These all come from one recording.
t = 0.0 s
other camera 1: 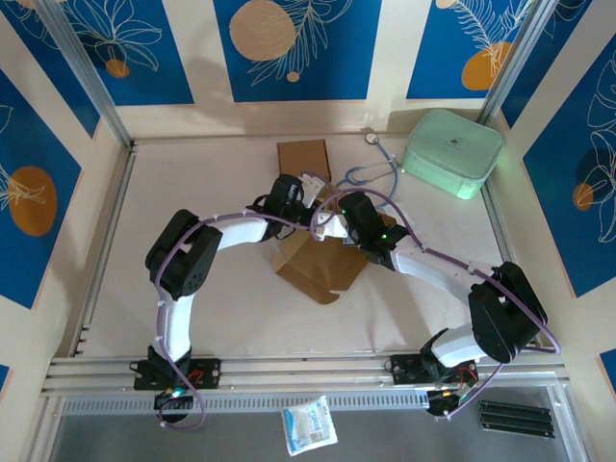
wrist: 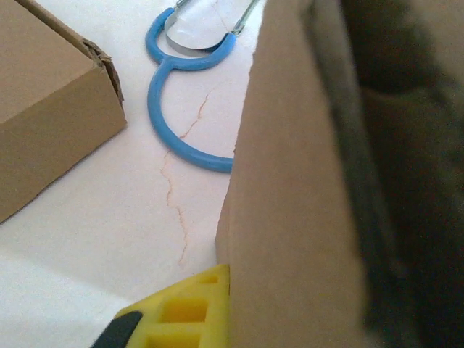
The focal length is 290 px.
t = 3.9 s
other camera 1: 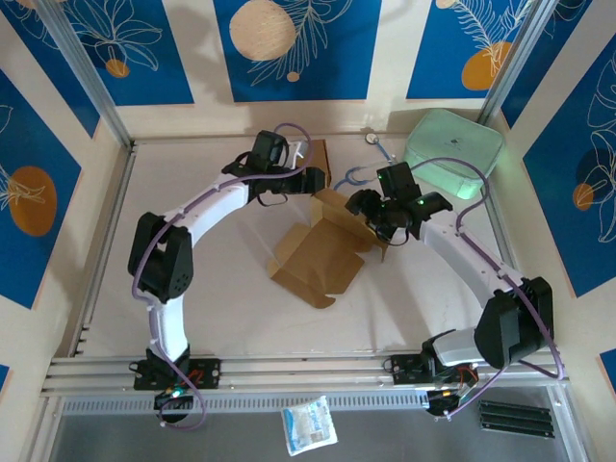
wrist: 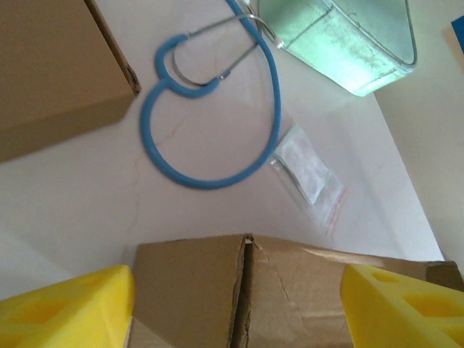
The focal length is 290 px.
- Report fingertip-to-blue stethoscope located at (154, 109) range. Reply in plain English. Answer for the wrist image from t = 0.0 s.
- The straight-line distance between the gripper tips and the blue stethoscope located at (154, 109) is 138 millimetres.
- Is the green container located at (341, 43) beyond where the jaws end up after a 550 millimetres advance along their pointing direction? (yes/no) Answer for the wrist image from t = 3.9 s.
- no
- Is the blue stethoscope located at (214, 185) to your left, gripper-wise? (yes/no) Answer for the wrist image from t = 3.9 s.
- yes
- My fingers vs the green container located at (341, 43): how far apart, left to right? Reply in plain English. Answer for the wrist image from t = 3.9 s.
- I need to move sideways to line up with the green container located at (341, 43), and the move is 143 millimetres right.
